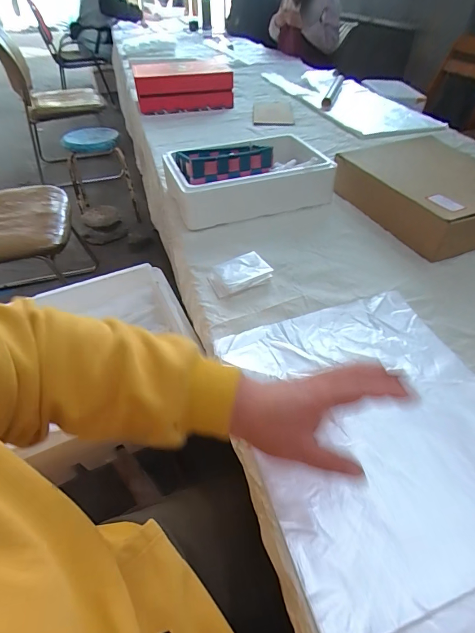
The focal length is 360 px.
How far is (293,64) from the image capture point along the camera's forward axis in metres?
1.433

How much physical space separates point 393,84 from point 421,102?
14.5 cm

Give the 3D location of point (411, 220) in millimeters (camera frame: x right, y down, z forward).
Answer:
(305, -168, 626)

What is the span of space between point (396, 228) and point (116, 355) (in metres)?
0.568

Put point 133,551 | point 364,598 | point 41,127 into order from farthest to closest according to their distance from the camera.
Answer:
point 41,127 > point 133,551 > point 364,598

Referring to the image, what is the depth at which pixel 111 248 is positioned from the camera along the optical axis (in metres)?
1.606

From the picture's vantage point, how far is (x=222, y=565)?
433 millimetres

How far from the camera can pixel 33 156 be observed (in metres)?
2.090

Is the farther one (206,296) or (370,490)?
(206,296)

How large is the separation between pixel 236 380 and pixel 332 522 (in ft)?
0.552

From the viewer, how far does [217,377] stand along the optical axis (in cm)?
32.1

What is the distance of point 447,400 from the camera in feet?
1.395

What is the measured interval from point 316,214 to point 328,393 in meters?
0.512

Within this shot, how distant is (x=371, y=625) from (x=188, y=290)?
0.485m

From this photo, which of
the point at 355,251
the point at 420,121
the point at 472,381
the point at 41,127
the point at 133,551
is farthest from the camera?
the point at 41,127

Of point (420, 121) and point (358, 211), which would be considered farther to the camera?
point (420, 121)

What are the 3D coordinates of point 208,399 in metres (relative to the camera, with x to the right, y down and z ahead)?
(-0.026, 0.073, 0.313)

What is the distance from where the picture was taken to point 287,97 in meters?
1.262

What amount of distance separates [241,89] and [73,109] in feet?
3.105

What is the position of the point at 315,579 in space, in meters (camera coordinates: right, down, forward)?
(0.068, 0.229, 0.311)

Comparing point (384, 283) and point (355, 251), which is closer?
point (384, 283)

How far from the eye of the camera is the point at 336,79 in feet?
4.248

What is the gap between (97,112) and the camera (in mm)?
1815
